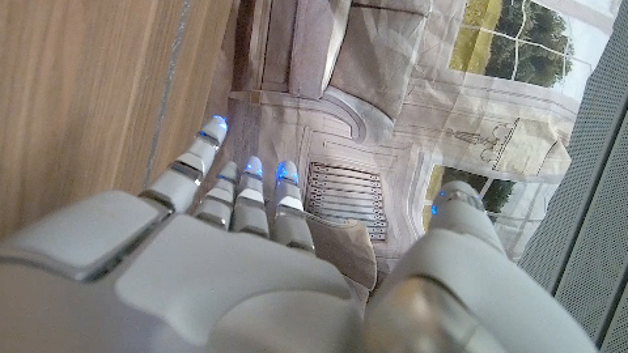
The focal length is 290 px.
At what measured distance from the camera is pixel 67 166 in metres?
0.181

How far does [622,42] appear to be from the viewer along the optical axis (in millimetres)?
1262

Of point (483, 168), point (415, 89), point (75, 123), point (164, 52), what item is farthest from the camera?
point (483, 168)

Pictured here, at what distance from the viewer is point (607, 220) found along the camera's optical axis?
129.3cm

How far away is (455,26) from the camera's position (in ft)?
1.899

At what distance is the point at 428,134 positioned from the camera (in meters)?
0.657

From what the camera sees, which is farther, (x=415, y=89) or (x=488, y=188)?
(x=488, y=188)

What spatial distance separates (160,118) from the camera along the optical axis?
1.096 feet

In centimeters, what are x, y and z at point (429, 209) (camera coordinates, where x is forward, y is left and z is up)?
(70.9, -26.0, -7.0)

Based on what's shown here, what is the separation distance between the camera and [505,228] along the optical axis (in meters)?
0.749

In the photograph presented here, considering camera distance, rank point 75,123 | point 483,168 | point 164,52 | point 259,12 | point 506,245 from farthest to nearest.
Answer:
1. point 506,245
2. point 483,168
3. point 259,12
4. point 164,52
5. point 75,123

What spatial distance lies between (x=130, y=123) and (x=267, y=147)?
1.044ft

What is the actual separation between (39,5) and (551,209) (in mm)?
1677

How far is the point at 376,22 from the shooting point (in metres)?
0.585

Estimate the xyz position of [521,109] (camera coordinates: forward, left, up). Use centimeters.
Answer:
(62.4, -40.3, 12.4)

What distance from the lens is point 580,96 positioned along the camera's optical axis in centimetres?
68.1

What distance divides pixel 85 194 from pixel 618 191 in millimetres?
1729

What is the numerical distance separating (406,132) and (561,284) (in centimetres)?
119.2

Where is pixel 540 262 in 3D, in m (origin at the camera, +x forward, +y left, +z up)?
(1.389, -0.959, -0.337)

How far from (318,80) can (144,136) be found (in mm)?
364

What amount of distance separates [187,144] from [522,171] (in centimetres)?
69.9

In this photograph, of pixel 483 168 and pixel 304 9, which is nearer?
pixel 304 9

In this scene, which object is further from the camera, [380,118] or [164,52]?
[380,118]
